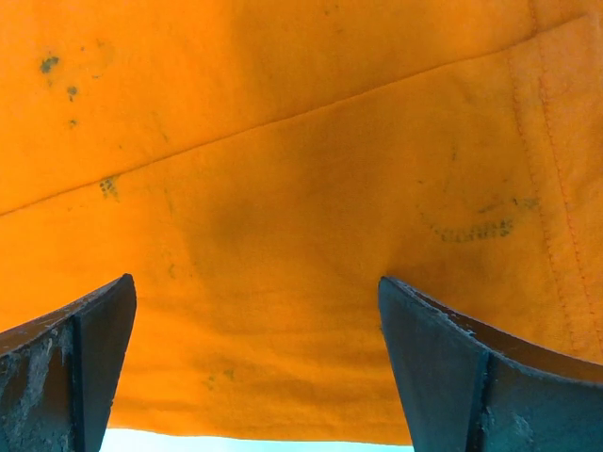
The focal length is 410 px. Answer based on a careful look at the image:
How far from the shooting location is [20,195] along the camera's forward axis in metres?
0.20

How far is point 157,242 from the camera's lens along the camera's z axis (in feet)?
0.60

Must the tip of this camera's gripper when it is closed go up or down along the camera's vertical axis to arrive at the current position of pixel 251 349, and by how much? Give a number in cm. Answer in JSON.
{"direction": "down", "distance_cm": 3.3}

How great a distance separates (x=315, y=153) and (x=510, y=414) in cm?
10.2

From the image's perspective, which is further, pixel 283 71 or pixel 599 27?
pixel 283 71

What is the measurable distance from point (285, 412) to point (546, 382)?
0.14m

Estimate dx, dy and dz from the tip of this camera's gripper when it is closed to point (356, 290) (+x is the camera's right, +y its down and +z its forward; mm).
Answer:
(37, 3, 11)

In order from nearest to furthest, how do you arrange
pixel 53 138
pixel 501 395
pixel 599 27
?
pixel 501 395
pixel 599 27
pixel 53 138

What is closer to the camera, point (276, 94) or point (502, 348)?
point (502, 348)

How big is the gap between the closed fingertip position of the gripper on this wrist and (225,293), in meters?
0.03

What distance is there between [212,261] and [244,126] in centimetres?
5.9

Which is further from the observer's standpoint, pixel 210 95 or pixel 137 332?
pixel 137 332

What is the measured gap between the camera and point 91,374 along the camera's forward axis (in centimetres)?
10.4

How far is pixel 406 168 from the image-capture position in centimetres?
14.1

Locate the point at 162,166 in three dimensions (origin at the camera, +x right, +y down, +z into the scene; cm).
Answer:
(-6.0, -2.6, 17.2)

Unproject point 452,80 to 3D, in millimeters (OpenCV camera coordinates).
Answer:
(47, -45, 131)

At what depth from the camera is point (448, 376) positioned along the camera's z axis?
0.317 feet

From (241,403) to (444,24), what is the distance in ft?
0.56

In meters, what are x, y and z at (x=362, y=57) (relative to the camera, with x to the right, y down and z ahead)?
(0.020, -0.056, 0.138)

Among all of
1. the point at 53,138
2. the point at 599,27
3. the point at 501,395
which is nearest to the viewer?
the point at 501,395

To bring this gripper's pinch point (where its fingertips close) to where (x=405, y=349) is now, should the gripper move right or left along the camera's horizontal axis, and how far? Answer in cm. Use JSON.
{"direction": "right", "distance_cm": 4.7}

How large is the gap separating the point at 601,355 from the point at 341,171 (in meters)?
0.10

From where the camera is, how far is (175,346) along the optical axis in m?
0.19

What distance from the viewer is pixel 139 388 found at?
206mm

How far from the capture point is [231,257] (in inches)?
6.78

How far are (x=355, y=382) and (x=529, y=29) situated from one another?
13.5 centimetres

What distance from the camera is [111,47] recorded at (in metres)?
0.17
